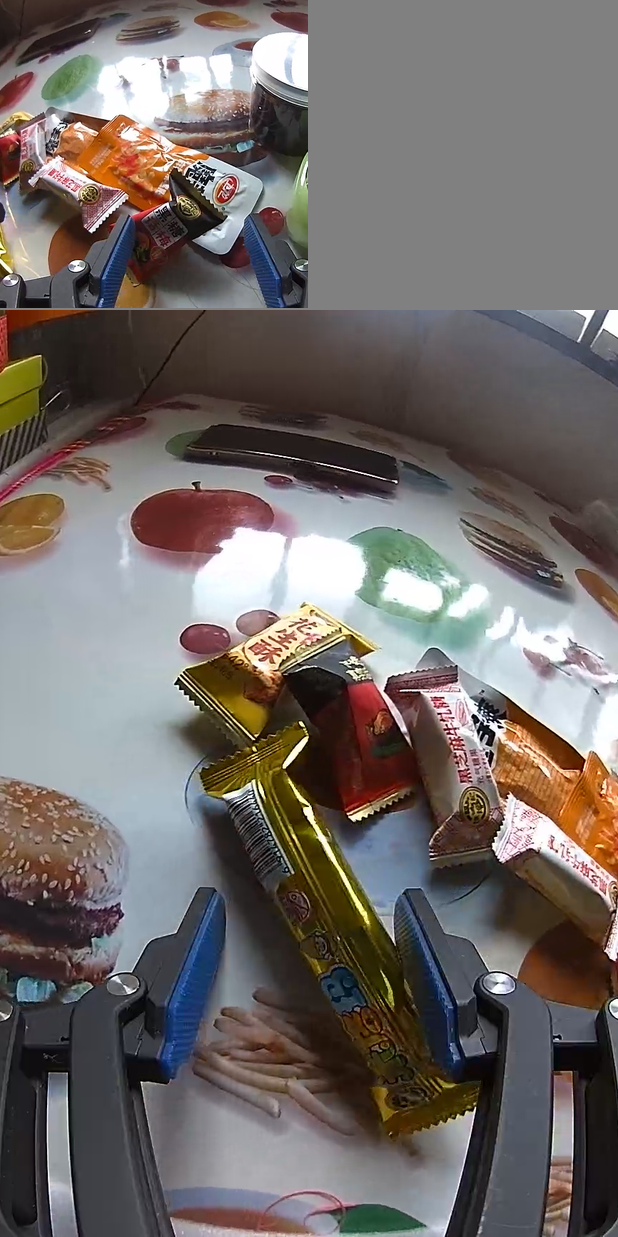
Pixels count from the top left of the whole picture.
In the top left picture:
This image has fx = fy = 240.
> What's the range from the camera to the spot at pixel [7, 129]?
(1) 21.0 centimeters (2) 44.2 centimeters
1
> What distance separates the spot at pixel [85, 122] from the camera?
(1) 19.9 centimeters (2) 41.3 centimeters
1
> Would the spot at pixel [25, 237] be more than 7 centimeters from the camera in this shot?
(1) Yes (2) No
1
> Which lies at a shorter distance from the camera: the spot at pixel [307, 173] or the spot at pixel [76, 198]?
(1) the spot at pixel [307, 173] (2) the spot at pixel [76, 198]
1
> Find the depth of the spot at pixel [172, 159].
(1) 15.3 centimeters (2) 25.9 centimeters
1
